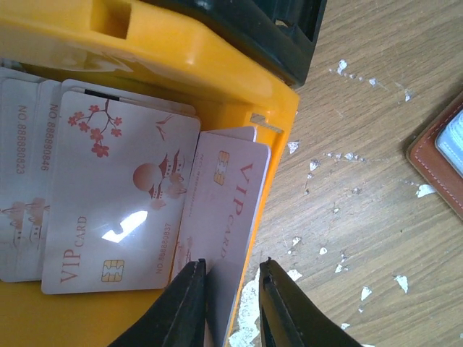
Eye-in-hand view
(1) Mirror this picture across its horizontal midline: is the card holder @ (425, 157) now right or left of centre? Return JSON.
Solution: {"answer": "right"}
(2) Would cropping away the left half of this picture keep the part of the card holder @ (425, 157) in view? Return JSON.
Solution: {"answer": "yes"}
